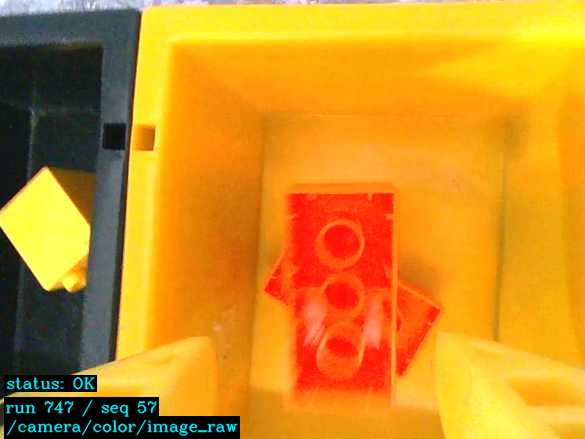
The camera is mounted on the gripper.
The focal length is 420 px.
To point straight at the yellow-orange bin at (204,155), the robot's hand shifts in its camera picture up.
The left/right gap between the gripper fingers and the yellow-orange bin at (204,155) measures 4 centimeters left.
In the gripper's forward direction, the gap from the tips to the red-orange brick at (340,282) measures 3 centimeters.
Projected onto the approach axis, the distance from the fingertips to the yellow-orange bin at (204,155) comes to 5 centimeters.
